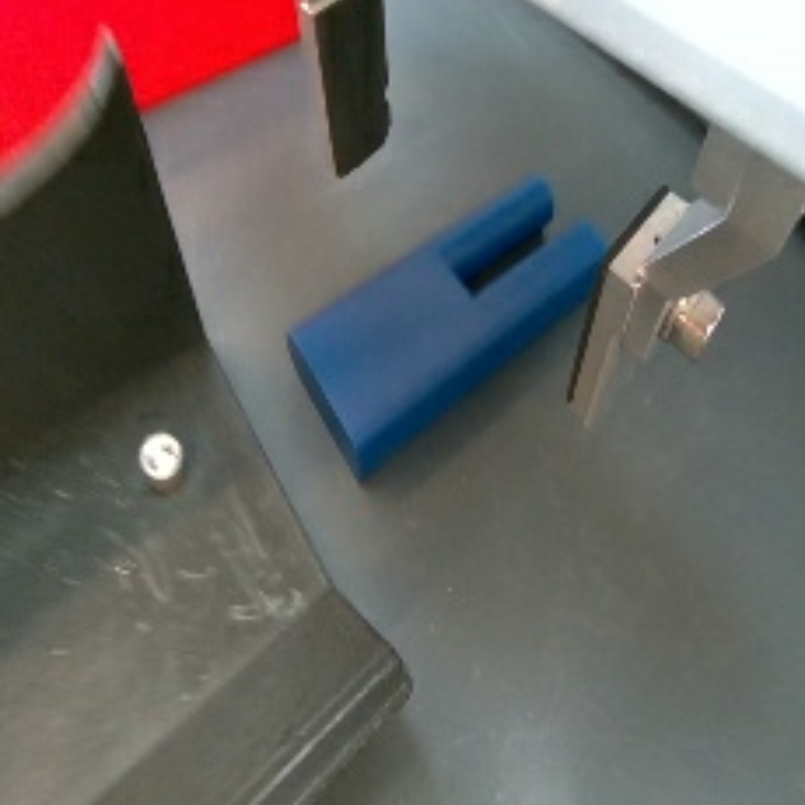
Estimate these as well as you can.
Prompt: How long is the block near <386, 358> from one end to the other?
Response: 9.9 centimetres

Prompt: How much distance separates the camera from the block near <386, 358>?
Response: 15.3 centimetres

